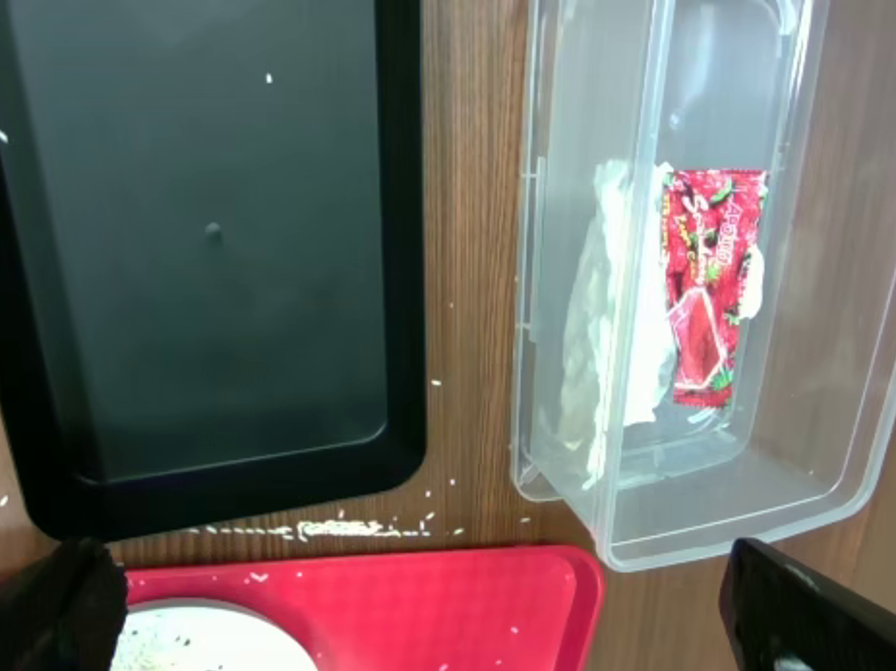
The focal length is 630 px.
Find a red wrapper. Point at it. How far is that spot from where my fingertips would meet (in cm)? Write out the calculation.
Where the fingertips would meet: pixel (417, 572), depth ≈ 9.5 cm
Red wrapper: pixel (713, 196), depth ≈ 33.5 cm
Forward = object depth - fingertip depth = 33.5 - 9.5 = 24.0 cm
Right of the fingertips ≈ 15.6 cm
Down from the fingertips ≈ -11.6 cm
Straight-line distance = √(forward² + right² + down²) = √(24.0² + 15.6² + (-11.6)²) = 30.9 cm
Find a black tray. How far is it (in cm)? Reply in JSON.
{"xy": [179, 136], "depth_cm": 28.0}
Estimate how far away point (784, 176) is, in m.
0.389
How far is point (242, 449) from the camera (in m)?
0.335
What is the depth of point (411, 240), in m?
0.330
